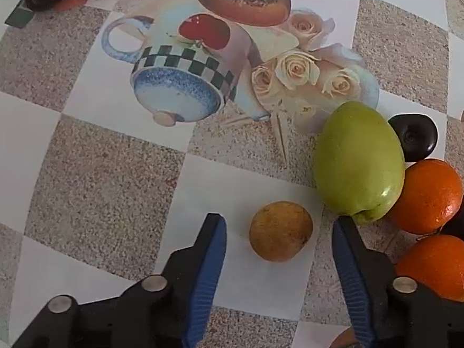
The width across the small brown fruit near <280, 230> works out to 2.6 centimeters.
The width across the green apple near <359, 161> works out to 3.9 centimeters.
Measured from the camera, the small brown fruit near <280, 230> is 12.0 centimeters away.
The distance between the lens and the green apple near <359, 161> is 11.8 centimeters.
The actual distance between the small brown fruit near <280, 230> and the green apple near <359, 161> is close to 4.0 centimeters.
